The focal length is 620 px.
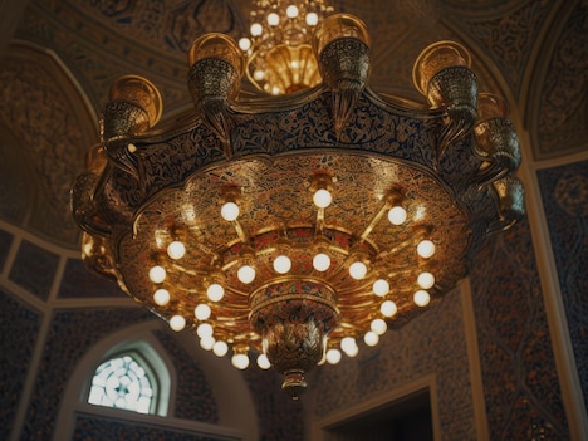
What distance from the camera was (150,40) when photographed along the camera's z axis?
5.75m

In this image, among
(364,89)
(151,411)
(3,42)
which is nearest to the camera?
(364,89)

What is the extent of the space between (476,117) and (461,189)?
38 centimetres

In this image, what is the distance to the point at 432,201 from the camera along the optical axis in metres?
2.80

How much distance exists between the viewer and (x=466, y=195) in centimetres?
280

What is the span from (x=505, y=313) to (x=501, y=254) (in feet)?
1.51

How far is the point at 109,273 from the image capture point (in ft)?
10.9

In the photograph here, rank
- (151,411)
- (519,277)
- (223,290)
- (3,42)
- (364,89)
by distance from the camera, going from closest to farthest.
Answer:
1. (364,89)
2. (223,290)
3. (3,42)
4. (519,277)
5. (151,411)

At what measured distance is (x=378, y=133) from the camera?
2.49 metres

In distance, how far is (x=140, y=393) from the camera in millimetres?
5624

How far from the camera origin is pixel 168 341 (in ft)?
19.3

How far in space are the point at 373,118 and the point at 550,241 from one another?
2.41 meters

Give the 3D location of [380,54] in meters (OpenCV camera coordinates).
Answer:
(0.79, -1.52, 5.75)

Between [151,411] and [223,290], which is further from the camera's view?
[151,411]

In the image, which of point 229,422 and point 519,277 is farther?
point 229,422

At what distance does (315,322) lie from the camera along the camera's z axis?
2843 millimetres

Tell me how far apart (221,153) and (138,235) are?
666mm

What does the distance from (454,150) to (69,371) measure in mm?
3869

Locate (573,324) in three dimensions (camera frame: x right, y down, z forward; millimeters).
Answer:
(1744, 651, 3938)

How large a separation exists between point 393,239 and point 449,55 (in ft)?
2.87

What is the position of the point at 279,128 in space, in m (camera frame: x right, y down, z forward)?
(-0.06, -0.36, 2.46)

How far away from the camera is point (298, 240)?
2837 millimetres

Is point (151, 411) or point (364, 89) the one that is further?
point (151, 411)
